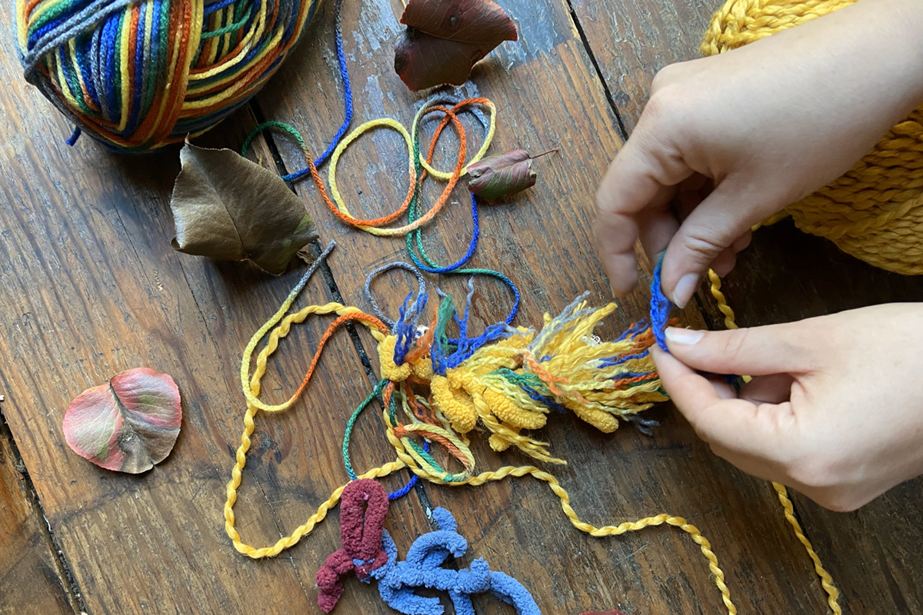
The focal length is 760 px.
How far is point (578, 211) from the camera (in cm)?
37.7
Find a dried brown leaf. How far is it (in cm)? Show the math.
Location: (236, 211)
Edges: (177, 178), (303, 246)
Size in the image = sqrt((303 - 177)^2 + (246 - 178)^2) = 143 px
True size ≈ 6.6 cm
Depth = focal length * true size / size in the image = 760 * 6.6 / 143 = 35.1 cm
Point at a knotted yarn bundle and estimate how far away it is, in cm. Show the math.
Location: (522, 371)
Edges: (381, 364), (658, 380)
Size in the image = sqrt((658 - 381)^2 + (380 - 364)^2) = 277 px
True size ≈ 13.0 cm
Depth = focal length * true size / size in the image = 760 * 13.0 / 277 = 35.7 cm
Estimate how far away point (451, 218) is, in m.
0.378
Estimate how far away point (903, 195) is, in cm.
31.7
